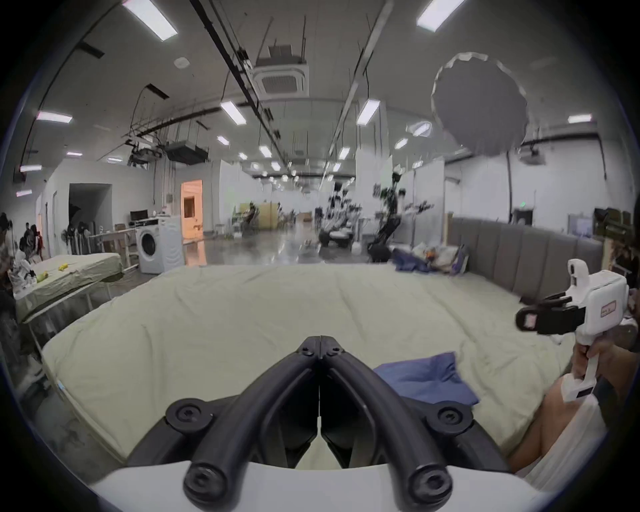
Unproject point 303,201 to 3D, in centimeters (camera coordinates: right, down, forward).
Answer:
(-68.0, -230.1, 763.1)

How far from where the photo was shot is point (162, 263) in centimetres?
214.1

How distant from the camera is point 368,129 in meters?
5.62

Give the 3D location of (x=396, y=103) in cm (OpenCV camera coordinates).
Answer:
(280.1, -559.8, 505.8)

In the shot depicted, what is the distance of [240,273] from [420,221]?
11.113 feet

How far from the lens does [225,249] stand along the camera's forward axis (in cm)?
454.8

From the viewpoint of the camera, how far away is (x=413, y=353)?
1.270ft

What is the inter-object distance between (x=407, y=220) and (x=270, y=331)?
13.037 ft

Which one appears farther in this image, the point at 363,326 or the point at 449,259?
the point at 449,259

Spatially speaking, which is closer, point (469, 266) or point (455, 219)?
point (469, 266)

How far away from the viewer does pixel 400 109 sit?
538.6 centimetres

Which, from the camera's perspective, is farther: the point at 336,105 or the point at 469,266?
the point at 336,105

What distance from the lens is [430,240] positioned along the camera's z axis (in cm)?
294.8

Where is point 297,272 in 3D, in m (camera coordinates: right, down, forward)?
(-0.123, 0.085, 1.035)

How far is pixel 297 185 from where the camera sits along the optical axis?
25.147 feet

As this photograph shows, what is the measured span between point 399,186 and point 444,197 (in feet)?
2.50

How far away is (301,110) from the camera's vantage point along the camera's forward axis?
5.78 metres

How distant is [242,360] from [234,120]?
5.61 m

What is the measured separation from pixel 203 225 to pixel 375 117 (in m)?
7.70

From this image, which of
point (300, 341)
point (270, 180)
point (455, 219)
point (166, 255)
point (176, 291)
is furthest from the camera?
point (270, 180)

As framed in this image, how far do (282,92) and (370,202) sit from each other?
4.37 metres

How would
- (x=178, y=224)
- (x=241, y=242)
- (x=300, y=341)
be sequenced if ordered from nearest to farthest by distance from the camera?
(x=300, y=341) < (x=178, y=224) < (x=241, y=242)

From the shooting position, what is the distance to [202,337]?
16.79 inches
